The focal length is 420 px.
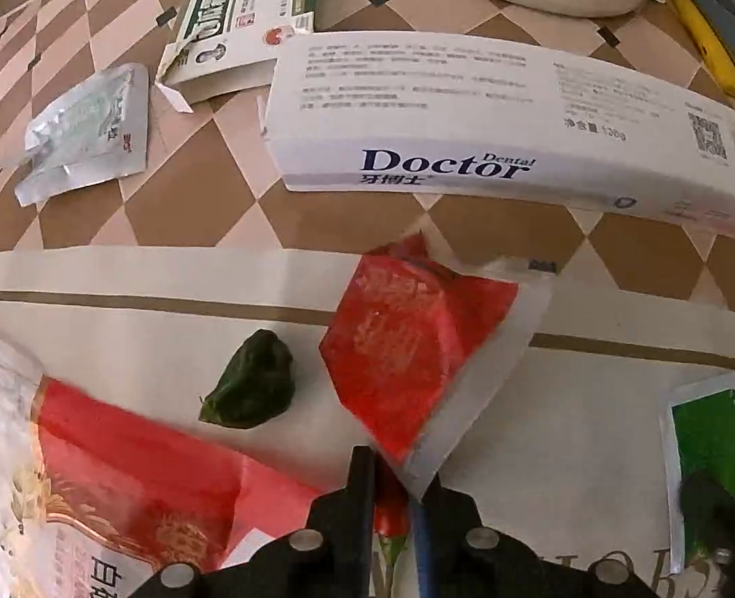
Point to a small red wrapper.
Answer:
[405, 355]

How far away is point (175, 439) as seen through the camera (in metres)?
0.129

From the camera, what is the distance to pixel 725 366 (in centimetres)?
12.2

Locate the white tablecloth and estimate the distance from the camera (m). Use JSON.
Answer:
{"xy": [557, 418], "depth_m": 0.123}

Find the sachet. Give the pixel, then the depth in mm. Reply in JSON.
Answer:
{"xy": [716, 439], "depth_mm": 115}

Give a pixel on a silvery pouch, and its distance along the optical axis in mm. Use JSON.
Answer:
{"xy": [89, 131], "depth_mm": 163}

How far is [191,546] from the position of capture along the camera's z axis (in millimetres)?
119

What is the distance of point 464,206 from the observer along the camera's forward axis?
0.143 metres

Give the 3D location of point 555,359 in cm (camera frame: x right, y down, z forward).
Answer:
(6.2, 1.9, 12.7)

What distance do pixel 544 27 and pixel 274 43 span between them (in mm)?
122

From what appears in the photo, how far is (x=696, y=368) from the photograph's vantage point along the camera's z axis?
122mm

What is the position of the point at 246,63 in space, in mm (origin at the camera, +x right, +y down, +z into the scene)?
(-48, -95, 142)

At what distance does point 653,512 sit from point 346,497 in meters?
0.116

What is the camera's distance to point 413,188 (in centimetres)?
14.3

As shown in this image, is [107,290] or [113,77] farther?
[113,77]

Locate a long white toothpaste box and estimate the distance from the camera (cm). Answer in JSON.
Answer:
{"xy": [522, 124], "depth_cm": 11.4}

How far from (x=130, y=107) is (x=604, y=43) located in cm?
22.9

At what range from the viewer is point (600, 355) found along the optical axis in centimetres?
12.6

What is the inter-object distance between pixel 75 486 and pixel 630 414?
214mm

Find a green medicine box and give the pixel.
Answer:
(242,0)

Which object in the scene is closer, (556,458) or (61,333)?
(556,458)

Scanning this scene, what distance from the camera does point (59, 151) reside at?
16.2 centimetres
